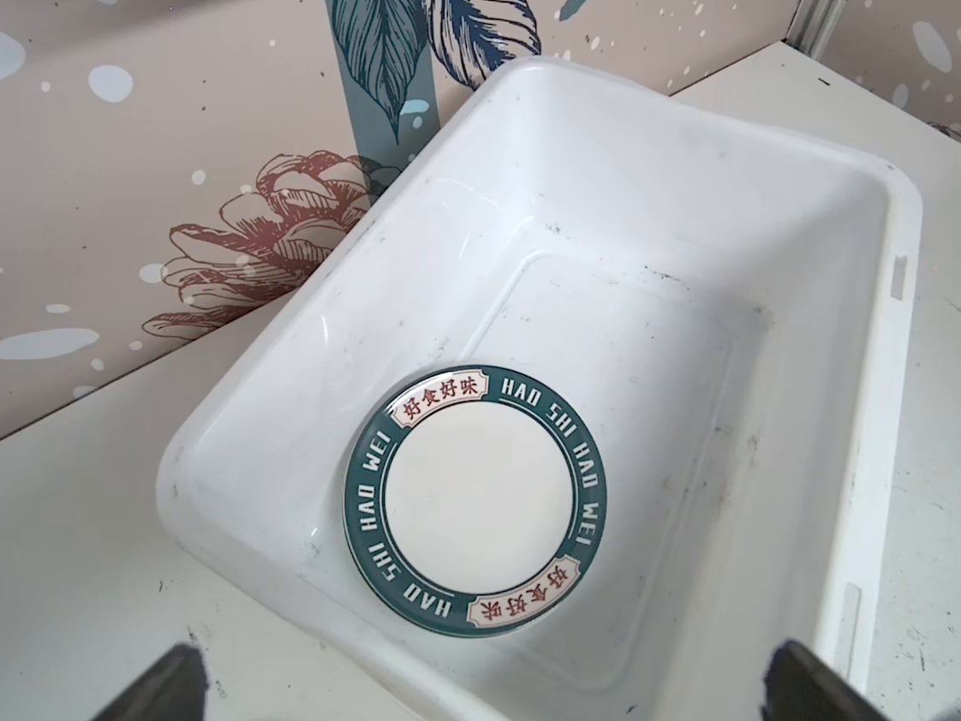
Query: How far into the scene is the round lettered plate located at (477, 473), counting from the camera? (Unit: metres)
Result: 0.41 m, roughly.
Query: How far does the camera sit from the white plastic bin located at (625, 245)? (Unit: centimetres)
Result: 54 cm, roughly.
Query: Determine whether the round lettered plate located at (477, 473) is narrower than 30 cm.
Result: yes
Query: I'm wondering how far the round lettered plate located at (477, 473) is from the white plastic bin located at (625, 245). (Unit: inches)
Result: Around 10 in.
